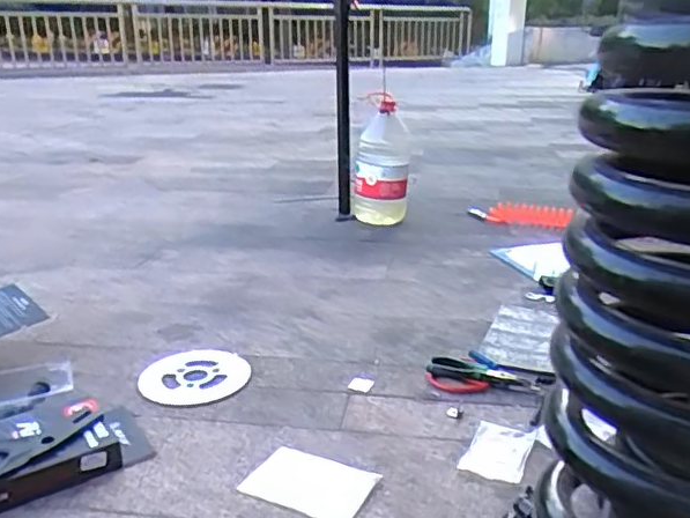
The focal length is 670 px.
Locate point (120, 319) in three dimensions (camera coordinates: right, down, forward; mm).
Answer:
(-418, 113, 1261)

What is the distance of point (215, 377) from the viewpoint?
41.02 inches

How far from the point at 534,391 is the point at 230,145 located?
6.758 feet

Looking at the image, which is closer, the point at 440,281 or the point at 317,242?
the point at 440,281

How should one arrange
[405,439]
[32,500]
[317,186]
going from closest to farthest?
[32,500] → [405,439] → [317,186]

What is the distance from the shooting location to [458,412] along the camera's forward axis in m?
0.942

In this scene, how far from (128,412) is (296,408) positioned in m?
0.236

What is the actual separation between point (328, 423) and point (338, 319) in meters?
0.321

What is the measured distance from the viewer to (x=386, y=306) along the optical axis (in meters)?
1.291

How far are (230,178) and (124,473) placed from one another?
167.2cm

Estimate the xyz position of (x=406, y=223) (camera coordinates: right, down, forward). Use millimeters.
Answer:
(165, -94, 1790)

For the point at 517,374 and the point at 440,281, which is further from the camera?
the point at 440,281

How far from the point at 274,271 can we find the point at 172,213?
551mm

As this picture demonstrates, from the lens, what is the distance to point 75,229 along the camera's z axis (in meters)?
1.724

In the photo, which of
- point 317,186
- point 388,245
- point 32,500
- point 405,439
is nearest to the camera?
point 32,500

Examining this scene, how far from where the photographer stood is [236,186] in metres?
2.303

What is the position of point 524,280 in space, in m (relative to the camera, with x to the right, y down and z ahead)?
(0.386, 0.046, 1.430)

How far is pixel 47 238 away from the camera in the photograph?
66.27 inches

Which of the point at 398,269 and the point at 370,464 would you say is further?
the point at 398,269

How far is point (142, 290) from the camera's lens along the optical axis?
4.531ft

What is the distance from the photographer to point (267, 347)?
113.2 centimetres

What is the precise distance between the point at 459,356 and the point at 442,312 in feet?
0.609

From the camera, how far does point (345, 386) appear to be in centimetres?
102.1
